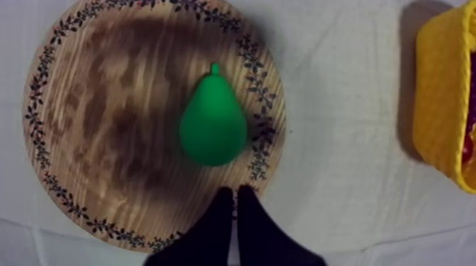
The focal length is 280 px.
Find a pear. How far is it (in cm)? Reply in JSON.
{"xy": [212, 129], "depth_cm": 22.6}
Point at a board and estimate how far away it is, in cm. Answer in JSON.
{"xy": [92, 120], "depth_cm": 26.4}
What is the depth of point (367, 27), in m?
0.28
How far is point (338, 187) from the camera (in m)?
0.31
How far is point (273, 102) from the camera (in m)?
0.27
